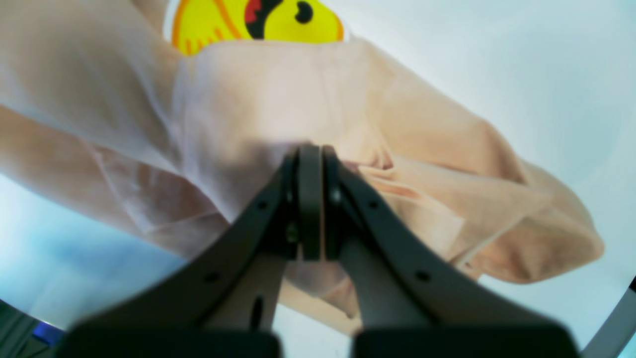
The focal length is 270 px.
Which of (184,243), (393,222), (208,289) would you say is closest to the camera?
(208,289)

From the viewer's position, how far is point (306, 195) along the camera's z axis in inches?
3.53

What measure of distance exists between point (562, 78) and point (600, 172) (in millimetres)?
86

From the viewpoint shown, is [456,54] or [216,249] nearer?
[216,249]

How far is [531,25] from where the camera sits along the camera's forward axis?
160 millimetres

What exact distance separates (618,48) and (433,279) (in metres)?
0.235

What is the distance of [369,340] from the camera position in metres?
0.038

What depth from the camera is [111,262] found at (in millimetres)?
166

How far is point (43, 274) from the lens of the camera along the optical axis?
0.162 metres

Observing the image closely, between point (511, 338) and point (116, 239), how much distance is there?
0.194m

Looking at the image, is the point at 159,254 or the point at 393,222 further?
the point at 159,254

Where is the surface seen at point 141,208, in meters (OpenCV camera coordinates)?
(-0.091, 0.015, 0.140)

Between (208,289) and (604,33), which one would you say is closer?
(208,289)

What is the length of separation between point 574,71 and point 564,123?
3.3 cm

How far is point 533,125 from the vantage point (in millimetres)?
181

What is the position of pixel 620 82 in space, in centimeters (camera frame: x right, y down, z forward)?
(20.7, -6.6, 18.2)

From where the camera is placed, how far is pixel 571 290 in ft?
0.782

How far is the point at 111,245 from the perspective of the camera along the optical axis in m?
0.163

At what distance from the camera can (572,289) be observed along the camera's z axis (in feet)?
0.779

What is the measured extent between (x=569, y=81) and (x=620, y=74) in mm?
42

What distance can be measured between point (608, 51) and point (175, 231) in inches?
11.48

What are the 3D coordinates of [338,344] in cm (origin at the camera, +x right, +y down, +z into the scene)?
(1.5, 12.8, 21.1)

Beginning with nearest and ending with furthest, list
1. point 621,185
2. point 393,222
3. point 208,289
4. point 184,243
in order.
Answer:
point 208,289 < point 393,222 < point 184,243 < point 621,185
